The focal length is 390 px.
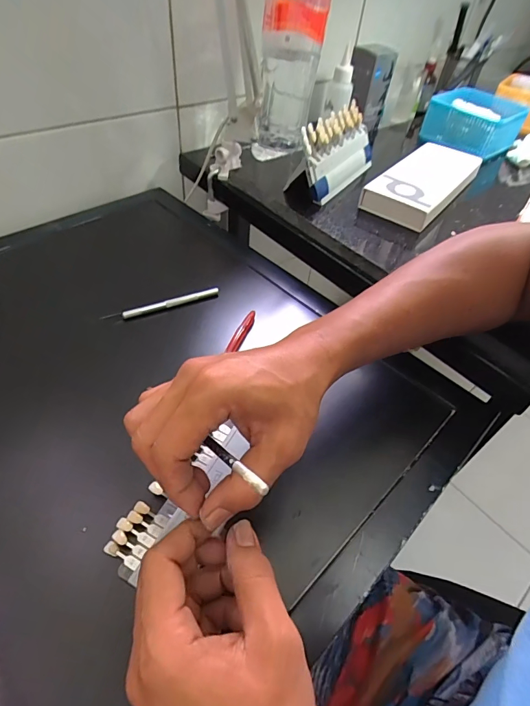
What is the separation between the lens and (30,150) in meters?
0.62

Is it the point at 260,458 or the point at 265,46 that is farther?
the point at 265,46

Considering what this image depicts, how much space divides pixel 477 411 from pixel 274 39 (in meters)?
0.54

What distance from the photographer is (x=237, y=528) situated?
249 mm

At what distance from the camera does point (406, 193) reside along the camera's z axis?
0.50 metres

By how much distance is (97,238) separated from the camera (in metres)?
0.54

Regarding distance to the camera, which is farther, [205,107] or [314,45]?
[205,107]

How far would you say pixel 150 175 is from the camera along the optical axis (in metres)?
0.66

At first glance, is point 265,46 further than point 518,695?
Yes

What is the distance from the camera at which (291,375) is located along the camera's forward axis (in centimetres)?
25.5

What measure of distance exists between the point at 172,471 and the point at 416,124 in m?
0.91

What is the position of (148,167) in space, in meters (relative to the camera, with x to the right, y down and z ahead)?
(-0.192, -0.305, 0.647)

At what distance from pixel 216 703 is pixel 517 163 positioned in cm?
78.0

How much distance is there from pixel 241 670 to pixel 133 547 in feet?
0.44

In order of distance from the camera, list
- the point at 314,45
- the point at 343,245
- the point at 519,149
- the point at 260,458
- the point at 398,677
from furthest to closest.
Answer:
the point at 519,149, the point at 314,45, the point at 343,245, the point at 398,677, the point at 260,458

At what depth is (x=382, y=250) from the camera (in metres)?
0.46

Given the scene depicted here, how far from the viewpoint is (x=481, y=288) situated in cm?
32.2

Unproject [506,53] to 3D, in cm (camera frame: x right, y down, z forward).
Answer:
(53.9, -66.9, 88.1)

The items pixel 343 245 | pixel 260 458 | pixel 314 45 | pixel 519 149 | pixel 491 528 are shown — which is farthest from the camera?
pixel 491 528

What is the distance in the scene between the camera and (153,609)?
0.20 m

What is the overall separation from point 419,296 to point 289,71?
0.43 metres

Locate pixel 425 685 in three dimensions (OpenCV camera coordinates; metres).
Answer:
(0.139, 0.289, 0.343)

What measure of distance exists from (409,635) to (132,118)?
29.05 inches
